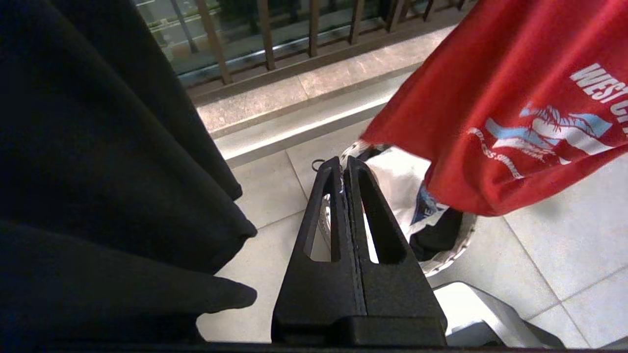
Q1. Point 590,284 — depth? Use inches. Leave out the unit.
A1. 40.5

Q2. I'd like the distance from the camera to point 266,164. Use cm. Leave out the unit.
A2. 108.2

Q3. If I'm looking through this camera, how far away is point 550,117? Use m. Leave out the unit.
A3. 0.383

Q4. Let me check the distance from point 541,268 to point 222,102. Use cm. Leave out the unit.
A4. 113.9

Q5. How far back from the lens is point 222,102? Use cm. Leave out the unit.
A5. 90.1

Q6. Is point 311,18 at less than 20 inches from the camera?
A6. no

